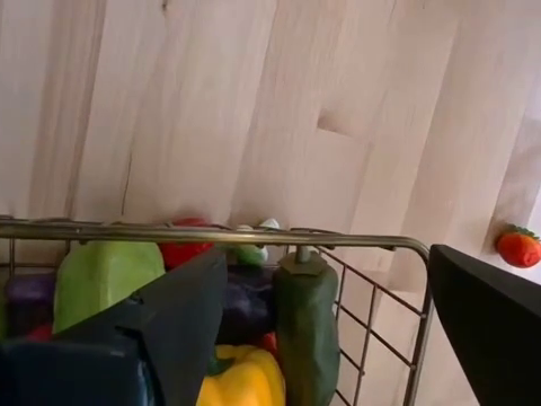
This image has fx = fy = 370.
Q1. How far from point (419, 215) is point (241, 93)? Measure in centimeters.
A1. I get 17.7 cm.

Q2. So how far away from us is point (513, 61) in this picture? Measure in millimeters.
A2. Around 294 mm.

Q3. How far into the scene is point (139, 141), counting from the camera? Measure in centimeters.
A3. Looks like 23.1 cm.

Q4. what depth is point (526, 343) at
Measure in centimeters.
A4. 6.5 cm from the camera.

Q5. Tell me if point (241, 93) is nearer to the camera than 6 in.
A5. nope

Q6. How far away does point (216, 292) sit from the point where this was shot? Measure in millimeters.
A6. 98 mm or so.

